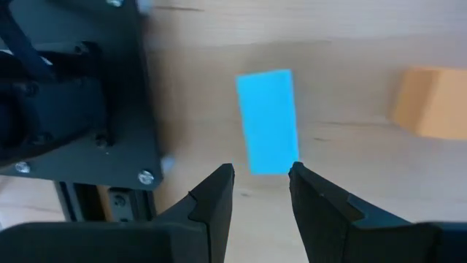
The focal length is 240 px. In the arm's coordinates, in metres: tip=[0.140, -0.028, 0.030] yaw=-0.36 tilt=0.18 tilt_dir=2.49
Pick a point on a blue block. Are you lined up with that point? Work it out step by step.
Blue block: at (269, 120)
Where the gripper would land: (262, 150)
Offset right in the picture ≈ 0.004 m
Offset up in the picture ≈ 0.018 m
Picture right, in the arm's axes = (cos(yaw), sin(yaw)) = (cos(-0.36), sin(-0.36)) = (0.936, -0.352)
Picture up, in the arm's axes = (-sin(yaw), cos(yaw)) = (0.352, 0.936)
Move = offset right × picture right + offset up × picture up = 0.004 × (0.936, -0.352) + 0.018 × (0.352, 0.936) = (0.010, 0.015) m
New position = tip + move = (0.140, -0.028) + (0.010, 0.015) = (0.150, -0.013) m
Length of the move = √(0.010² + 0.015²) = 0.018 m
Lined up (within 0.02 m)? 0.018 < 0.02, so yes
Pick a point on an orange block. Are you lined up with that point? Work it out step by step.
Orange block: at (430, 103)
Where the gripper would land: (262, 150)
Offset right in the picture ≈ 0.079 m
Offset up in the picture ≈ 0.031 m
Picture right, in the arm's axes = (cos(yaw), sin(yaw)) = (cos(-0.36), sin(-0.36)) = (0.936, -0.352)
Picture up, in the arm's axes = (-sin(yaw), cos(yaw)) = (0.352, 0.936)
Move = offset right × picture right + offset up × picture up = 0.079 × (0.936, -0.352) + 0.031 × (0.352, 0.936) = (0.085, 0.001) m
New position = tip + move = (0.140, -0.028) + (0.085, 0.001) = (0.225, -0.027) m
Length of the move = √(0.085² + 0.001²) = 0.085 m
Lined up (within 0.02 m)? 0.085 ≥ 0.02, so no
